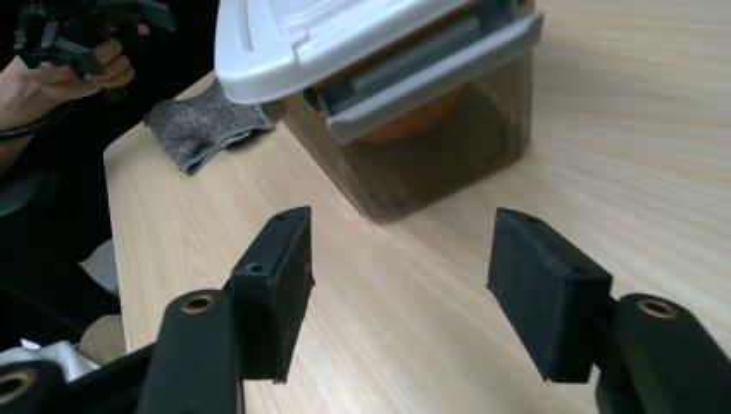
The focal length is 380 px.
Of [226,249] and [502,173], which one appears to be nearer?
[502,173]

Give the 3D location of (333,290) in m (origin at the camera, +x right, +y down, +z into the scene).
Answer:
(-0.020, 0.052, 0.233)

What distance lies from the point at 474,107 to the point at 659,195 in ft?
0.343

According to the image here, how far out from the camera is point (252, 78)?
14.8 centimetres

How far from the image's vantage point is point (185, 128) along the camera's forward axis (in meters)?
0.405

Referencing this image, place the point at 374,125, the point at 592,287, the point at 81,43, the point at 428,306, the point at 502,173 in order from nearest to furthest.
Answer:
the point at 592,287, the point at 374,125, the point at 428,306, the point at 502,173, the point at 81,43

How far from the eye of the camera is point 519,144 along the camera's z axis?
0.755 ft

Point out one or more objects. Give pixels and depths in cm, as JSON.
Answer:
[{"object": "grey latch", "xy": [431, 81], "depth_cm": 15.1}]

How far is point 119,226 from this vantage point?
1.292 feet

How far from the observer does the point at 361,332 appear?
0.207 metres

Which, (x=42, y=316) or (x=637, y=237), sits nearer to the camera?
(x=637, y=237)

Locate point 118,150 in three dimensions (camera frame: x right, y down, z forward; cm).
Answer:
(-36.0, -8.2, 54.2)

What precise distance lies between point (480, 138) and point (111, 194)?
44.8 cm

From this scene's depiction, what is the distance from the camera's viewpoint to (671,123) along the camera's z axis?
8.48 inches

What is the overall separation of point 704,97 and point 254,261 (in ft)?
0.898

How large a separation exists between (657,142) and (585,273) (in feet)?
0.641

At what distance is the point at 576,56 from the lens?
0.934ft

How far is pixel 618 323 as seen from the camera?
0.064m
